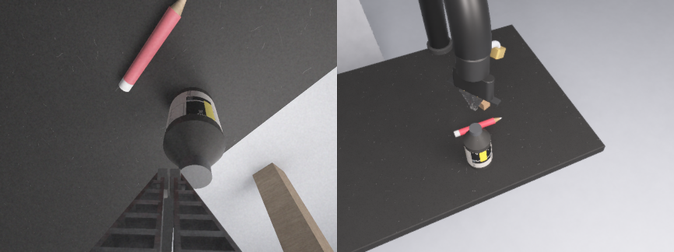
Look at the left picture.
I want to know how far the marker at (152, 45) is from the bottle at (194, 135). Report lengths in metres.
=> approximately 0.128m
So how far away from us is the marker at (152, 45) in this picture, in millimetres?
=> approximately 221mm
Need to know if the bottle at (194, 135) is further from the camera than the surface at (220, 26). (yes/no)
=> no
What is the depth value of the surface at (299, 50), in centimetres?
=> approximately 22.5cm
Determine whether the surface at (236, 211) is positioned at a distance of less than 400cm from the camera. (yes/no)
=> yes
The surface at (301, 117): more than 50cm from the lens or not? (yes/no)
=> yes
